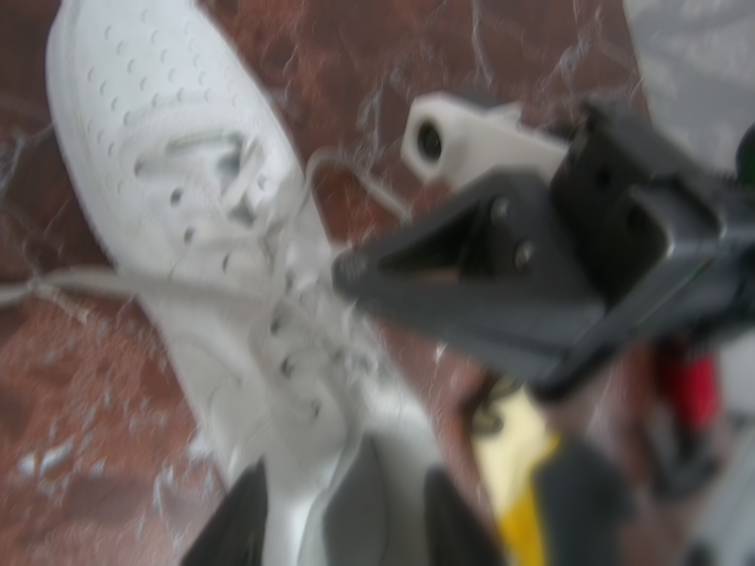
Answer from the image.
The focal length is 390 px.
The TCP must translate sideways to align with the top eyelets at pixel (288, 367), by 16 mm left.
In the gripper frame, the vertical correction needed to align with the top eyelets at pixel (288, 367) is 12 mm up.
